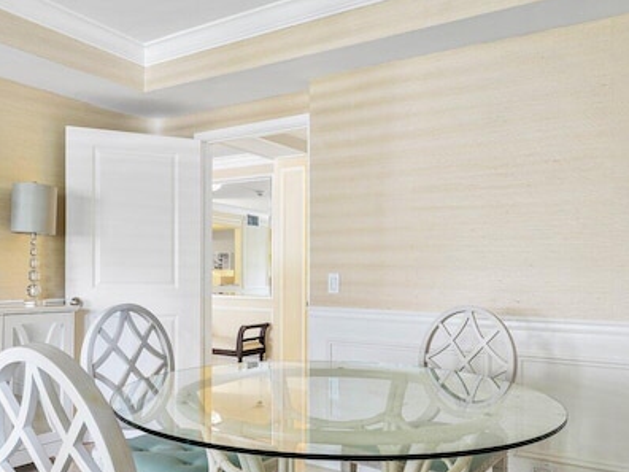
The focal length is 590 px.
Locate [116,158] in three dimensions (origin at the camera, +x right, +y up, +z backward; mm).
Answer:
(-1316, 515, -3915)

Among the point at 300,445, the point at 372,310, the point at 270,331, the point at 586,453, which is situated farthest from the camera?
the point at 270,331

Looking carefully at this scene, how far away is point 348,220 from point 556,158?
1150 mm

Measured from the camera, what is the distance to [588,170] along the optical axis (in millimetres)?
2865

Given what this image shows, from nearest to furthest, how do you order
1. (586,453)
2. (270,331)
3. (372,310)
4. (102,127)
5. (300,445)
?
(300,445), (586,453), (372,310), (102,127), (270,331)

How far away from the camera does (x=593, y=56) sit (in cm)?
289

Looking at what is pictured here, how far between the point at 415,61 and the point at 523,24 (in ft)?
1.97

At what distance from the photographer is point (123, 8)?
328 centimetres

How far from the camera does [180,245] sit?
160 inches

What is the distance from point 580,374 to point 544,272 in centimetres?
50

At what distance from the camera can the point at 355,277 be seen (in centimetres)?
347

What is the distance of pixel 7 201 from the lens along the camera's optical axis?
360cm

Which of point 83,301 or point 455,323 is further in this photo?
point 83,301

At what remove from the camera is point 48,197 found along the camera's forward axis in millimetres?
3503

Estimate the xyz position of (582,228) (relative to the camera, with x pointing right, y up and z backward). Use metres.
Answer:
(1.24, 0.03, -2.86)

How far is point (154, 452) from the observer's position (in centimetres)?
204

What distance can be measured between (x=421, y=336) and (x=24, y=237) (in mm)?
2527

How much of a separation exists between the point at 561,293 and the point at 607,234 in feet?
1.09

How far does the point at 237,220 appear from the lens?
8240 mm

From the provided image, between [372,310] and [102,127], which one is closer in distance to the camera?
[372,310]

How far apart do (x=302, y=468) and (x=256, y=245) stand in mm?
4772

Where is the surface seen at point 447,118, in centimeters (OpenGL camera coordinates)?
(70, 62, -324)

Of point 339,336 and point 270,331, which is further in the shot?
point 270,331
